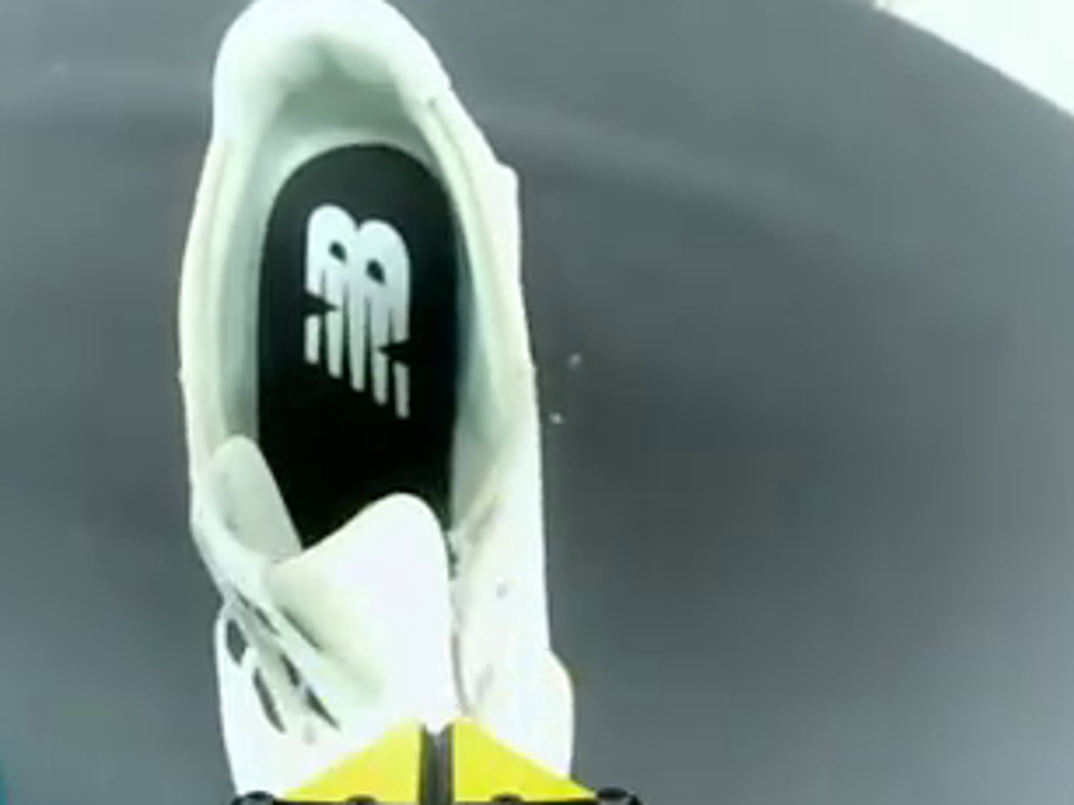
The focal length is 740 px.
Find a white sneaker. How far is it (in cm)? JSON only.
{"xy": [351, 316], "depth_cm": 20.6}
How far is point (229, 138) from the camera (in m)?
0.161
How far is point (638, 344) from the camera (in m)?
0.244
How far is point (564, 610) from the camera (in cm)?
24.3
